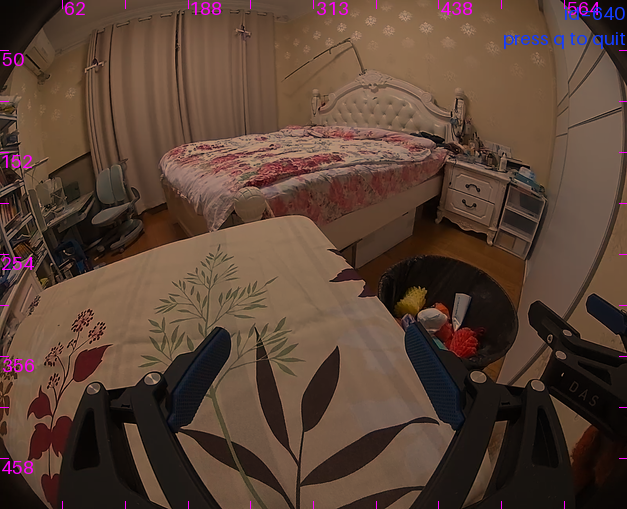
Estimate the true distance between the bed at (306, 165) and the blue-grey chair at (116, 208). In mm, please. 2064 millimetres
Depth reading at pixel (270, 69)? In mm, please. 2477 millimetres
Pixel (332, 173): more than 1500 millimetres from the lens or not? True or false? false
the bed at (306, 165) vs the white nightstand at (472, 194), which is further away the white nightstand
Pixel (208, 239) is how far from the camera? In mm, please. 424 millimetres
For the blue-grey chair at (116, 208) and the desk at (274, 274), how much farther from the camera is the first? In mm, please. 1358 millimetres
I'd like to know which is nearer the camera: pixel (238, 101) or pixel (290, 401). pixel (290, 401)
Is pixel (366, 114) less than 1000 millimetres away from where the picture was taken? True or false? false
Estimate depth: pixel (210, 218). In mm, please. 701 millimetres
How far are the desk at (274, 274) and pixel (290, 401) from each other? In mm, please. 182 millimetres
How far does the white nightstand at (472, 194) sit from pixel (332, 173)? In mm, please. 1281 millimetres
